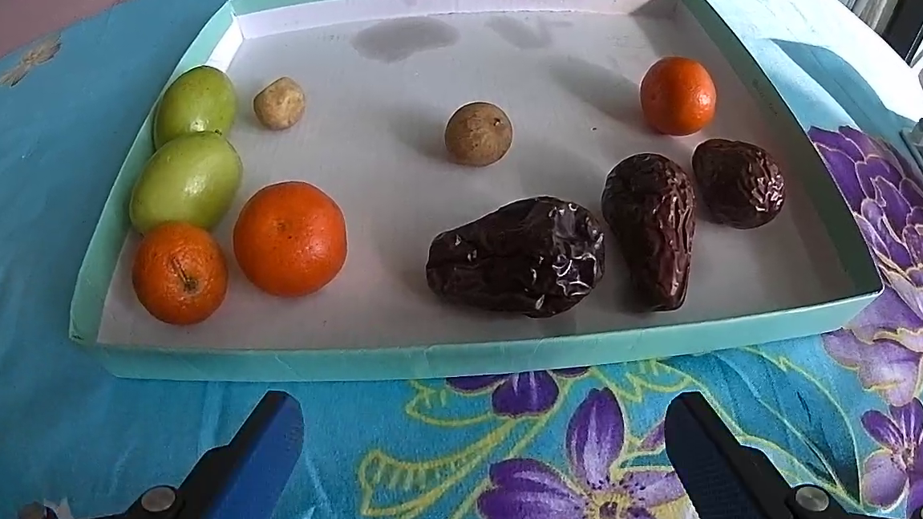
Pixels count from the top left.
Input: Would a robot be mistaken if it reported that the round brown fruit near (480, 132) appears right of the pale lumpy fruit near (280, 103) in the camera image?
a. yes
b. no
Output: b
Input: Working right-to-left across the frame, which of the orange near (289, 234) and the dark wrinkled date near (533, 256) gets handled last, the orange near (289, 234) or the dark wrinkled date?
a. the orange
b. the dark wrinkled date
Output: a
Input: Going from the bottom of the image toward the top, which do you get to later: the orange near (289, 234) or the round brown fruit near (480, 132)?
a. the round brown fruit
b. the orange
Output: a
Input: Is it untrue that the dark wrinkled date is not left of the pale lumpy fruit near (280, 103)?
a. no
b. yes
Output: a
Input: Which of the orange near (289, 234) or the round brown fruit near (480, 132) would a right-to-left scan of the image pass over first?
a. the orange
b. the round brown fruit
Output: b
